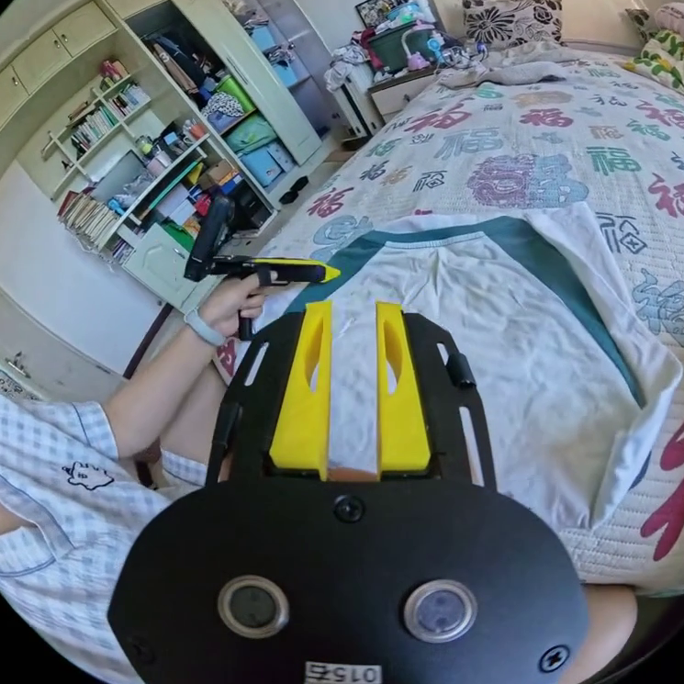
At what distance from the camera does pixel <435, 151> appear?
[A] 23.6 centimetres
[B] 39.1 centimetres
[B] 39.1 centimetres
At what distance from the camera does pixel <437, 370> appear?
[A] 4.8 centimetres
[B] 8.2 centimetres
[B] 8.2 centimetres
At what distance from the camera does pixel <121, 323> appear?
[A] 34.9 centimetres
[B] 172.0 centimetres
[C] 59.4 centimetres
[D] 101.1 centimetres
[B] 172.0 centimetres
